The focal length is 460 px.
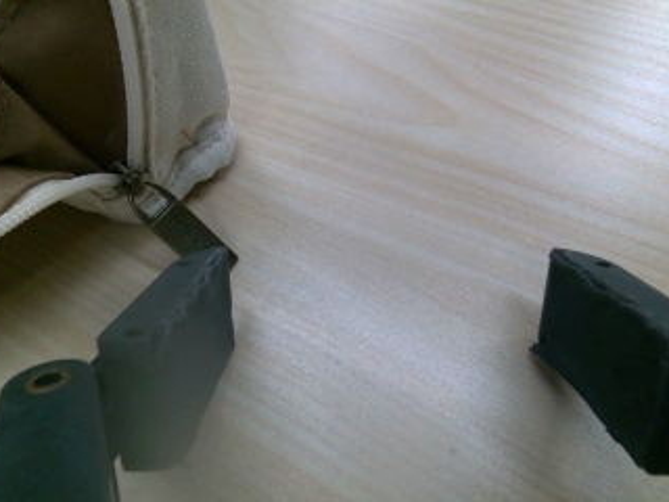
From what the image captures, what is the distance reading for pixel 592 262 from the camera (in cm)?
8.4

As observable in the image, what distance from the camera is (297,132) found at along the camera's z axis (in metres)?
0.148

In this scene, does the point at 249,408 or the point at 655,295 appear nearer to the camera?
the point at 655,295

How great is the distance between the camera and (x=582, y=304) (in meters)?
0.080

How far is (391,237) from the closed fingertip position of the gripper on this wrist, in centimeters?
1.9

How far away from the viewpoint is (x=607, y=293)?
7.3 centimetres

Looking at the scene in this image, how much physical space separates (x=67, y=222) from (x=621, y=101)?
0.599 feet

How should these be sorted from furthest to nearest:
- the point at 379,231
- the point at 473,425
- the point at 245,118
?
the point at 245,118
the point at 379,231
the point at 473,425

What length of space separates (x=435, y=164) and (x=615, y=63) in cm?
8.1

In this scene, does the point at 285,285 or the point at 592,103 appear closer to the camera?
the point at 285,285

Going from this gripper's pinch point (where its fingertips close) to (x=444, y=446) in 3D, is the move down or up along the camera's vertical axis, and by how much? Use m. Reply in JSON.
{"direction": "down", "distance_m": 0.038}

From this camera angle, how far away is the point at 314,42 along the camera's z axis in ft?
0.553

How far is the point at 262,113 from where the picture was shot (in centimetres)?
15.2

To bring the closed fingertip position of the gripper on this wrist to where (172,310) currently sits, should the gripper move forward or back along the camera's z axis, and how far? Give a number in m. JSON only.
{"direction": "back", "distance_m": 0.047}

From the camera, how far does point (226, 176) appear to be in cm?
14.1

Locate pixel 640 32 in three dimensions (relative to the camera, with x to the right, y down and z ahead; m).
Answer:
(0.112, -0.080, 0.162)

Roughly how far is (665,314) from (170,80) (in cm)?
9.6

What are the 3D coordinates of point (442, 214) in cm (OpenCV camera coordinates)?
(3.1, -1.1, 13.0)

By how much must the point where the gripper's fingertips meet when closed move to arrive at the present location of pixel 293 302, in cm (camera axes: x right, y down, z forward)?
(-2.2, 0.7, 0.8)

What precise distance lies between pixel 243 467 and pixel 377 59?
0.137 metres

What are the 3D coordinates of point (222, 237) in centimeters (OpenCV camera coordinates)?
(-3.2, -0.4, 13.1)

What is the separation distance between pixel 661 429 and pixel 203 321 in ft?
0.230

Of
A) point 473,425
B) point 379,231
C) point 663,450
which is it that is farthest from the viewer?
point 379,231

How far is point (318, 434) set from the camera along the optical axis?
10.5 centimetres

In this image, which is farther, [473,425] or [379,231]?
[379,231]

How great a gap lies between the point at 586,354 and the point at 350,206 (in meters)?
0.074

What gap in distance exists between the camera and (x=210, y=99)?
0.104 meters
